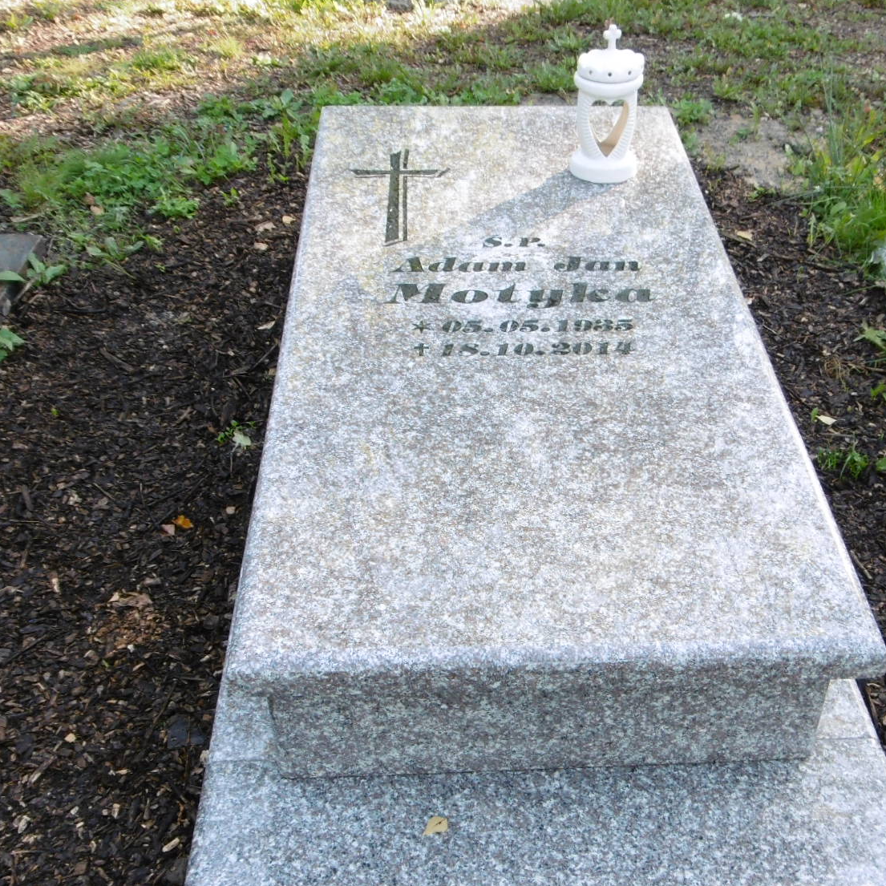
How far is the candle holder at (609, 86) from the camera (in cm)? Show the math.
Opposite edges: (612, 24), (601, 183)
Actual size ≈ 32.2 cm
Apparent size = √((612 - 601)² + (183 - 24)²) = 159 px
Focal length ≈ 1140 px
Distance = focal length · actual size / apparent size = 1140 · 32.2 / 159 = 230.9 cm
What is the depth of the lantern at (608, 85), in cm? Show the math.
Opposite edges: (613, 24), (601, 183)
Actual size ≈ 32.2 cm
Apparent size = √((613 - 601)² + (183 - 24)²) = 159 px
Distance = focal length · actual size / apparent size = 1140 · 32.2 / 159 = 230.9 cm
